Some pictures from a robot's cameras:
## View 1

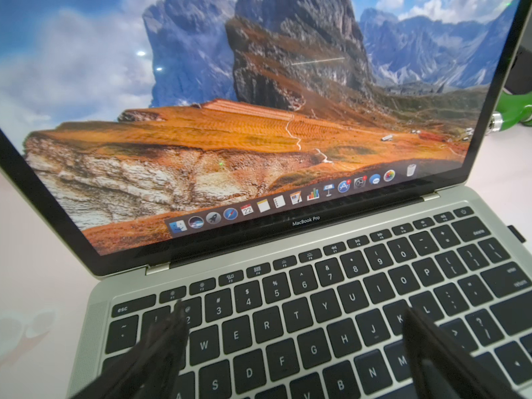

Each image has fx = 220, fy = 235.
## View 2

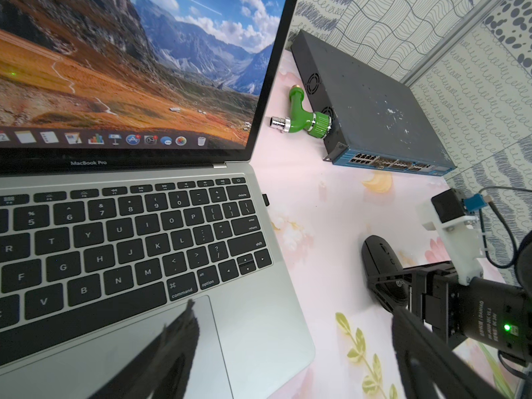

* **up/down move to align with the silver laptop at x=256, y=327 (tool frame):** Down by 10.7 centimetres.
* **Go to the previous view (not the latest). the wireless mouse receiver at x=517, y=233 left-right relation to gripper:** Right.
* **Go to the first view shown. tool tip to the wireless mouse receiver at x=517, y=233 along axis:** 8.1 centimetres.
